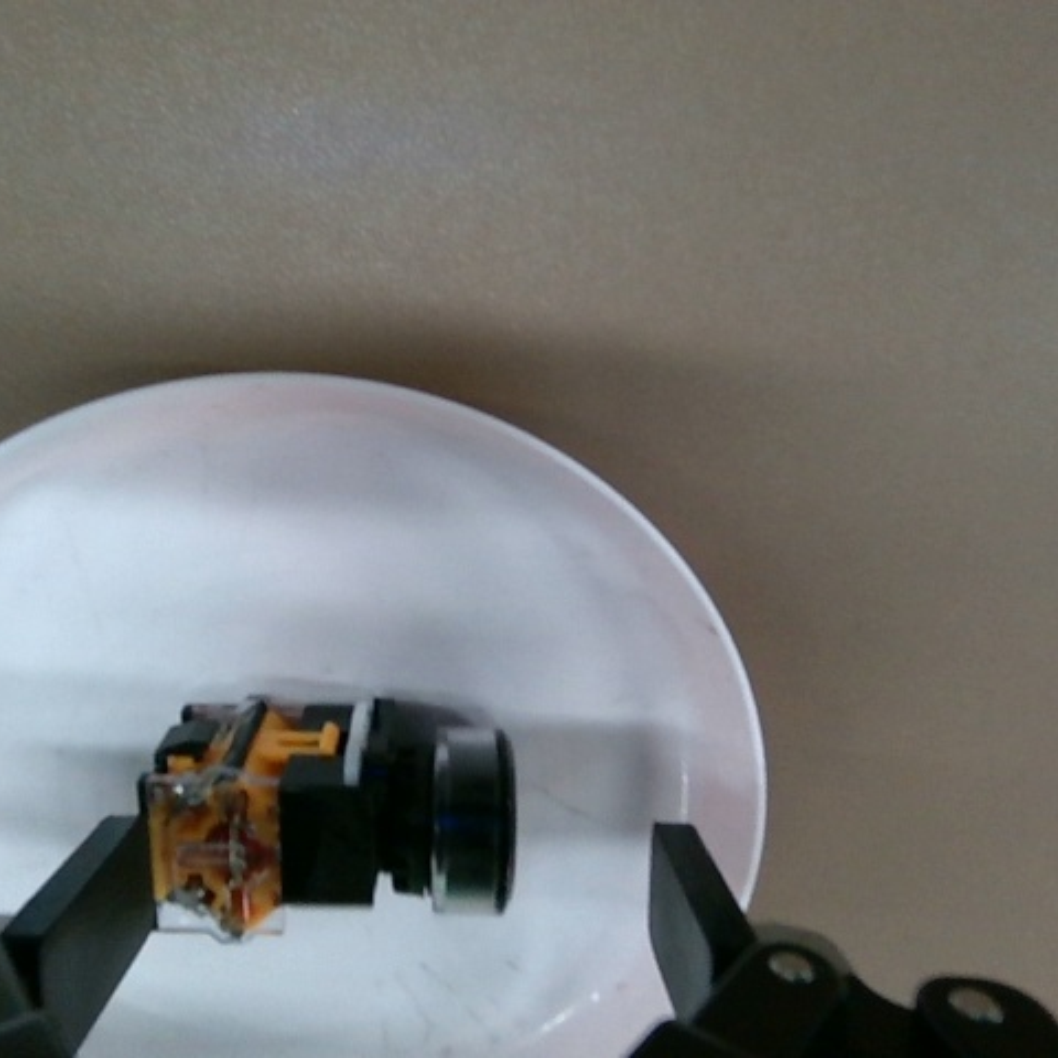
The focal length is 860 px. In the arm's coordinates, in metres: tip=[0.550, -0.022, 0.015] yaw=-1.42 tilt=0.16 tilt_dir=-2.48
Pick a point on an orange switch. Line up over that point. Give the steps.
Orange switch: at (316, 812)
Where the gripper would land: (407, 843)
Error right in the picture: about -0.016 m
Error up in the picture: about 0.015 m
Picture right, in the arm's axes = (cos(yaw), sin(yaw)) = (cos(-1.42), sin(-1.42)) = (0.150, -0.989)
Picture up, in the arm's axes = (-sin(yaw), cos(yaw)) = (0.989, 0.150)
Move = error right * picture right + error up * picture up = -0.016 * (0.150, -0.989) + 0.015 * (0.989, 0.150) = (0.012, 0.018) m
Target = tip + move = (0.550, -0.022) + (0.012, 0.018) = (0.562, -0.004) m
Length of the move = sqrt(0.012^2 + 0.018^2) = 0.022 m
Lined up already (within 0.02 m)? 0.022 >= 0.02, so no
